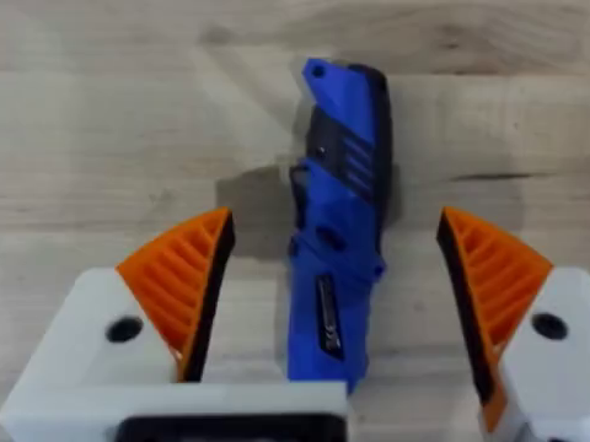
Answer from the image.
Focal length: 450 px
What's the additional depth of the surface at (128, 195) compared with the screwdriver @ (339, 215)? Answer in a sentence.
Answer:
Measured from the camera, the surface at (128, 195) sits behind the screwdriver @ (339, 215) by 48 mm.
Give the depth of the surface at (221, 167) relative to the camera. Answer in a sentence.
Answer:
The surface at (221, 167) appears at a camera distance of 276 mm.
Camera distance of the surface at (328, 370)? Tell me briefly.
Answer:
The surface at (328, 370) is at a depth of 245 mm.
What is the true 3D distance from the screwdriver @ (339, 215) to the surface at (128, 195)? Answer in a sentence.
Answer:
The Euclidean distance from the screwdriver @ (339, 215) to the surface at (128, 195) measures 134 mm.
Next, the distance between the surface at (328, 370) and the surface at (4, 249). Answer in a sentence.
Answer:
The direct distance between the surface at (328, 370) and the surface at (4, 249) works out to 212 mm.
